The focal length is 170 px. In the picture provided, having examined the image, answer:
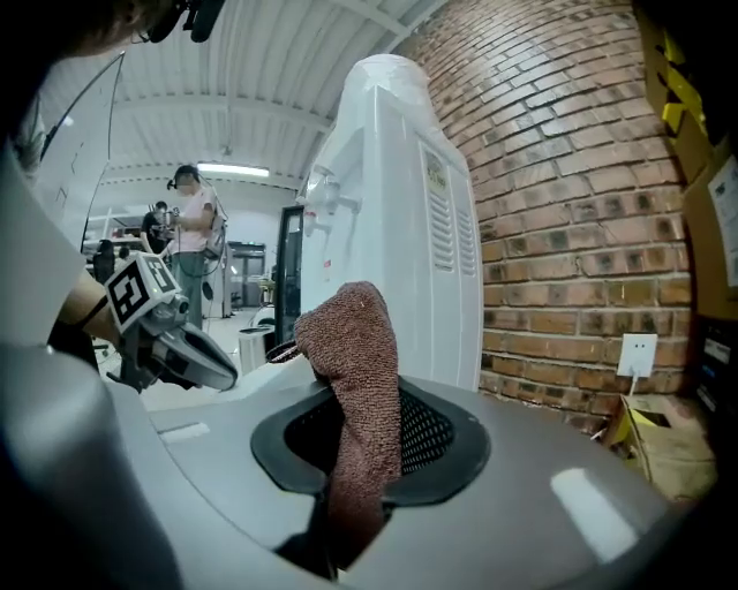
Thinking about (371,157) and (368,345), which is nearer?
(368,345)

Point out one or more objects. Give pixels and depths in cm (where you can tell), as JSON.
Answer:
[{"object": "cloth", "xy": [353, 347], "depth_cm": 8.5}, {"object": "person", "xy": [190, 232]}]

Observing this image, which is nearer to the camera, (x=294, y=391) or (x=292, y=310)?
(x=294, y=391)

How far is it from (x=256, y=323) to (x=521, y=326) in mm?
1574

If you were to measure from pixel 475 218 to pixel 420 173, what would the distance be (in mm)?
184

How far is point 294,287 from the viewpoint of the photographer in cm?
92.9

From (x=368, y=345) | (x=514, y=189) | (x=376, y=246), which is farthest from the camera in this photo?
(x=514, y=189)

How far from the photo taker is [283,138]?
2025 mm

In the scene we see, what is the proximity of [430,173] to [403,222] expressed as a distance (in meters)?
0.123

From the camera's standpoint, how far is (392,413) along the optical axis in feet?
0.246

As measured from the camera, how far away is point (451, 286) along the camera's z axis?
23.7 centimetres

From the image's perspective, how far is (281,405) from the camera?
0.198 ft

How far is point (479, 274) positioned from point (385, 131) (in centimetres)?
28.7

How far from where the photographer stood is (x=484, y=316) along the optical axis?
43.2 centimetres

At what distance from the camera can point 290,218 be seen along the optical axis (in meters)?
0.948

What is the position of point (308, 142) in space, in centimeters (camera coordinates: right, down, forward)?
(-99.6, -234.9, 219.2)

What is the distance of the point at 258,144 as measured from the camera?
2017mm

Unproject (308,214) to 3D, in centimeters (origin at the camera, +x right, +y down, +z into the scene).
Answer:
(-12.0, -14.4, 31.0)
